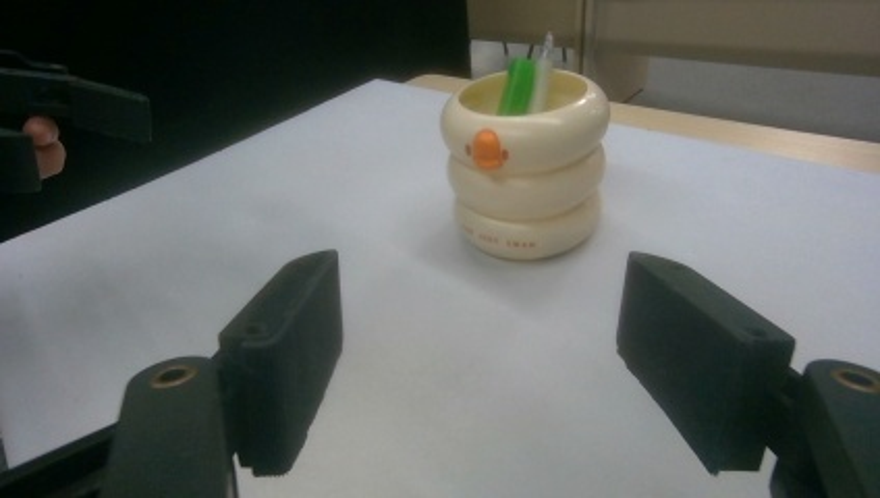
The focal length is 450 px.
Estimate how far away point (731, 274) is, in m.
0.268
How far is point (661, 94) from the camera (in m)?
2.107
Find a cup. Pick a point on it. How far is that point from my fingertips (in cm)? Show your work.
Where the fingertips would meet: pixel (475, 275), depth ~ 11.2 cm
Cup: pixel (526, 160), depth ~ 24.9 cm
Forward = object depth - fingertip depth = 24.9 - 11.2 = 13.7 cm
Right of the fingertips ~ 3.9 cm
Down from the fingertips ~ -5.5 cm
Total distance = sqrt(forward**2 + right**2 + down**2) = sqrt(13.7**2 + 3.9**2 + (-5.5)**2) = 15.3 cm
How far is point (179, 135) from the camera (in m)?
0.554
